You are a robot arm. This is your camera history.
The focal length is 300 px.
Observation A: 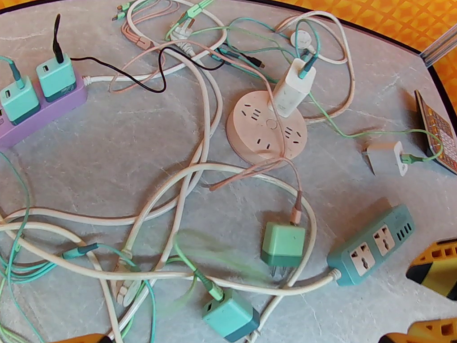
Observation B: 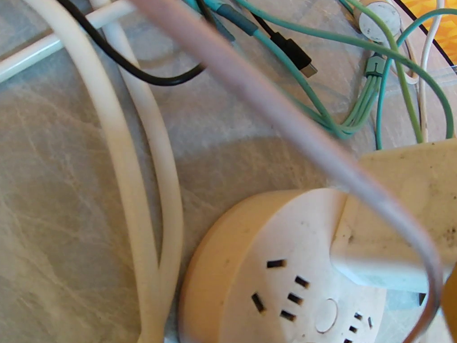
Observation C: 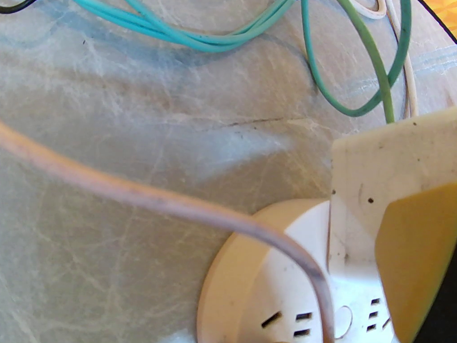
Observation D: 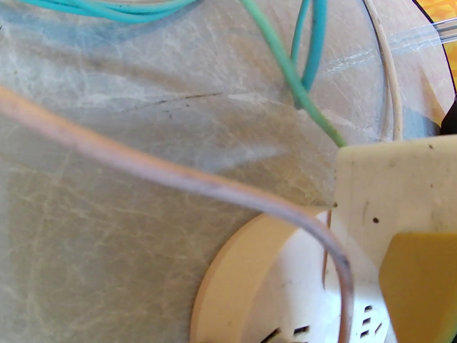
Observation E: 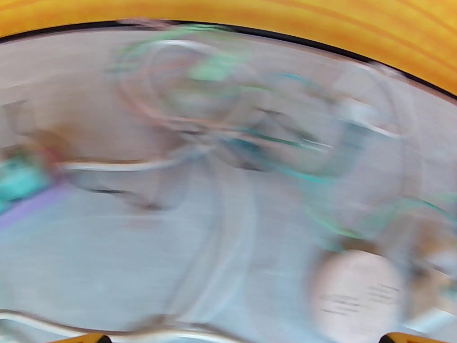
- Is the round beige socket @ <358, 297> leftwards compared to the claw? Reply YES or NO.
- NO
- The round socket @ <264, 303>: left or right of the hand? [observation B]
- Right
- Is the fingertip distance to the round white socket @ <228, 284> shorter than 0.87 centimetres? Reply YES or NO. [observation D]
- NO
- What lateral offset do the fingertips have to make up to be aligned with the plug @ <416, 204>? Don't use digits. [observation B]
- Seven centimetres to the right
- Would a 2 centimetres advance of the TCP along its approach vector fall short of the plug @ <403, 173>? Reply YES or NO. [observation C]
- NO
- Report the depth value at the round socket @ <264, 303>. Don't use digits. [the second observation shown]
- Nine centimetres
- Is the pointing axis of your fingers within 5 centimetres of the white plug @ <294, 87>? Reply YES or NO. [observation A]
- NO
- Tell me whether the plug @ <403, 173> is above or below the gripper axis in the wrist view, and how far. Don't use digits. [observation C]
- Six centimetres up
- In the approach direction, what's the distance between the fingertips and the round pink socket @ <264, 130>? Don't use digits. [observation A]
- Twenty-nine centimetres
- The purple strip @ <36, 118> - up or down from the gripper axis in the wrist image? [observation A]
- Up
